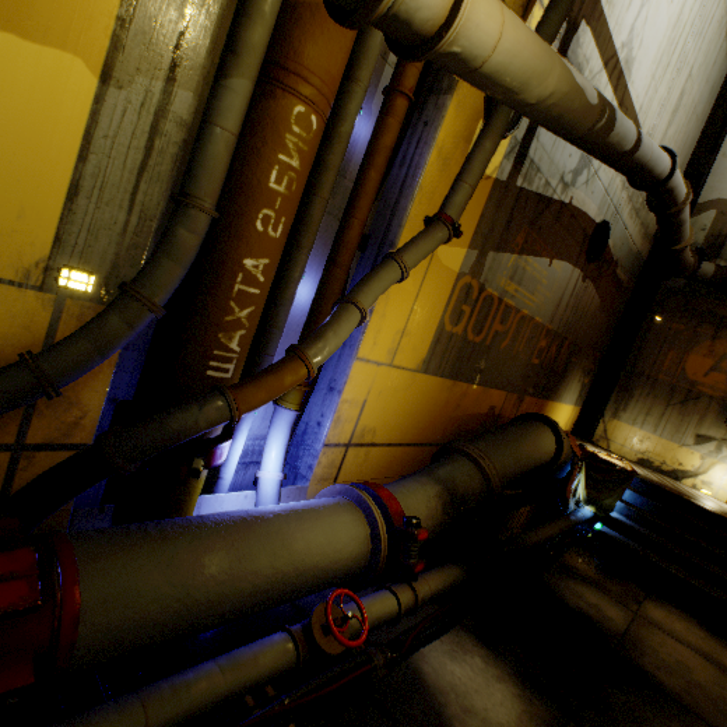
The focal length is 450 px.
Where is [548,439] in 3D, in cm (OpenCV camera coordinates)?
(284, 116, 698)

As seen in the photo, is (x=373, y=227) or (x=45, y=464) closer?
(x=45, y=464)

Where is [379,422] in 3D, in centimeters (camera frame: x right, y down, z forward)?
(20, 75, 572)

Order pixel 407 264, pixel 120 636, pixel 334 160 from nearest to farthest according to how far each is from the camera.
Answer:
pixel 120 636 < pixel 334 160 < pixel 407 264

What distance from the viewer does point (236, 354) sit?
11.6ft

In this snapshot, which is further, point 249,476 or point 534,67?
point 249,476

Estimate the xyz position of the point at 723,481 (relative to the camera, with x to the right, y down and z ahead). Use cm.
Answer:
(805, 263, 1032)

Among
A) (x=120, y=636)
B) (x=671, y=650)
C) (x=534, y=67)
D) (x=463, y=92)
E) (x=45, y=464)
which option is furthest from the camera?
(x=671, y=650)

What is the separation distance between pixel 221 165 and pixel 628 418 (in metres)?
11.9

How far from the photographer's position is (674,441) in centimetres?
1096

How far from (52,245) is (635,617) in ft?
24.5

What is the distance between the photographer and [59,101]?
94.9 inches

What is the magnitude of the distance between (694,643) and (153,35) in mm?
8373

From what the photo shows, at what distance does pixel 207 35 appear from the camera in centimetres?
281

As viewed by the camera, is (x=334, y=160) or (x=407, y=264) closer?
(x=334, y=160)

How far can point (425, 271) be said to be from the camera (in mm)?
5300

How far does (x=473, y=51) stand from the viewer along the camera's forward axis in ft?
9.56

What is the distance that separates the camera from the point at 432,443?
6927 millimetres

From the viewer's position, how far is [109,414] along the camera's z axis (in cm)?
369

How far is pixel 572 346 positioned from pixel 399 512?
23.7ft

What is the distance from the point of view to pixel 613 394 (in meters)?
11.9

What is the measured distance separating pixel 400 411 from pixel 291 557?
293 cm

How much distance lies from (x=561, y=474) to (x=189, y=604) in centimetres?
789
